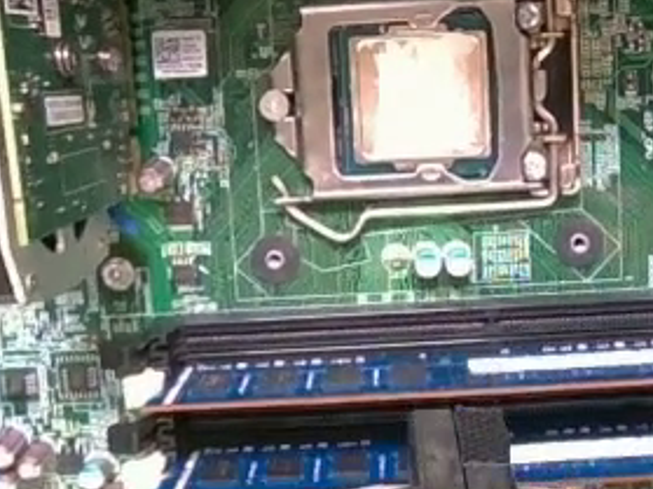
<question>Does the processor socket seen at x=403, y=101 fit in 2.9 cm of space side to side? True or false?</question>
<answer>False</answer>
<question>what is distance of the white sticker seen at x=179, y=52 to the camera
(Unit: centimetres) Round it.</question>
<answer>22 cm</answer>
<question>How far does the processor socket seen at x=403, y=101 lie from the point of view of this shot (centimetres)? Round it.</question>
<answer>22 cm</answer>
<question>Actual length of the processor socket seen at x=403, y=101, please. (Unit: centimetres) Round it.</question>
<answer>7 cm</answer>
